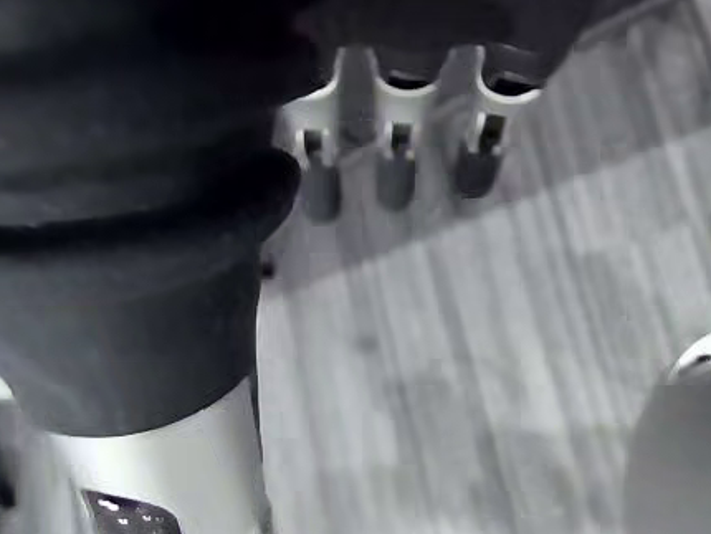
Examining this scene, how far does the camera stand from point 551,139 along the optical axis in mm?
623

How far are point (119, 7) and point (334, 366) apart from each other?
736mm

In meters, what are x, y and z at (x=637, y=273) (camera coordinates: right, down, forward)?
(0.322, 0.007, 0.544)

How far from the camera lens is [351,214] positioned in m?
0.781

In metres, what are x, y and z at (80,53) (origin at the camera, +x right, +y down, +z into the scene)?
(-0.021, -0.017, 0.042)

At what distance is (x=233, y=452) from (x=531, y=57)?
0.088 meters

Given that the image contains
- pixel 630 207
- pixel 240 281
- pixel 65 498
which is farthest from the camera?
pixel 65 498

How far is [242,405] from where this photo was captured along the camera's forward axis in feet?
0.244

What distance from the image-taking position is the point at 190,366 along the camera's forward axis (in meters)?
0.064

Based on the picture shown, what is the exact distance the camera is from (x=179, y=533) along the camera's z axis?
0.233 ft

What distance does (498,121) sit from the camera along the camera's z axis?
0.468 ft

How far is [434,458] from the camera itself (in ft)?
2.142

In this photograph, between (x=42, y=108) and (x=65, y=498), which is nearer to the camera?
(x=42, y=108)

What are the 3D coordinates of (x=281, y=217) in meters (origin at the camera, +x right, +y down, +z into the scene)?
(-0.009, -0.006, 0.066)

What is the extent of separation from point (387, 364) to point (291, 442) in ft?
0.692

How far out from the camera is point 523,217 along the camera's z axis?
629mm

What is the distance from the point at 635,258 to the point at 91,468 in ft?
1.966

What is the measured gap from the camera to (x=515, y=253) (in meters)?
0.629

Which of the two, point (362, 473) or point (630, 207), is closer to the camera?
point (630, 207)

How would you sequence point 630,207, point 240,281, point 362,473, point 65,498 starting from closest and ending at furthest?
point 240,281, point 630,207, point 362,473, point 65,498

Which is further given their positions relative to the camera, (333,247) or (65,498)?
(65,498)

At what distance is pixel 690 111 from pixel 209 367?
647 mm

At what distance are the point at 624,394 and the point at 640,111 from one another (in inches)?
13.02
